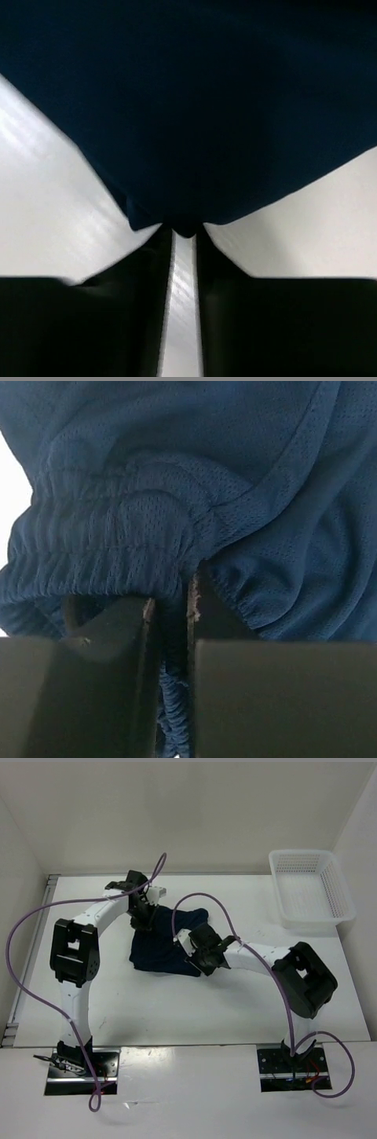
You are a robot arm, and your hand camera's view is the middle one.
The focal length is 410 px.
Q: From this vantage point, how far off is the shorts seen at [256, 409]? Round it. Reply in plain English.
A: The camera is separated from the shorts seen at [256, 409] by 6 inches.
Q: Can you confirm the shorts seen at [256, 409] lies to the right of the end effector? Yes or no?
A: Yes
